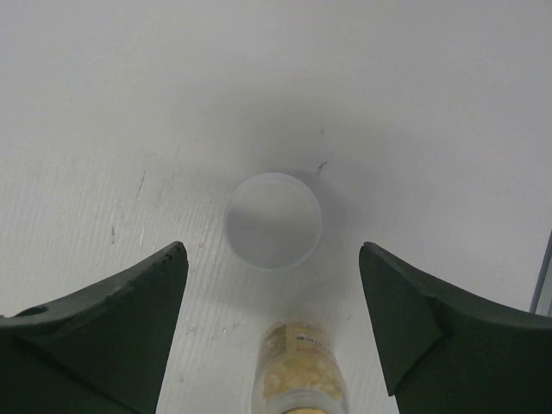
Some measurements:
the white cap near 273,220 ↔ the surface at 393,181 distance	0.119 m
the surface at 224,153 ↔ the bottle near 302,375 distance	0.146 m
the surface at 478,57 ↔ the surface at 275,372 distance	0.240 m
the surface at 91,159 ↔ the surface at 78,112 distance	0.034 m
farther of the surface at 393,181 and the white cap near 273,220	the surface at 393,181
nearer the camera, the bottle near 302,375 or the surface at 91,159	the bottle near 302,375
